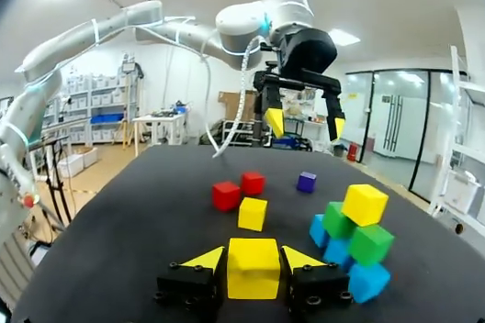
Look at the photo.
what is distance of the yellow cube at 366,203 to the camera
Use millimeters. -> roughly 151 mm
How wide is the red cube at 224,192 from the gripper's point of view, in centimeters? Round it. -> roughly 4 cm
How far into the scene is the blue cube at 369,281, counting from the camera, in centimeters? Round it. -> roughly 13 cm
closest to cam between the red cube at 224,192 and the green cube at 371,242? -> the green cube
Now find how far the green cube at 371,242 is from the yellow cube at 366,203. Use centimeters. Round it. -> roughly 4 cm
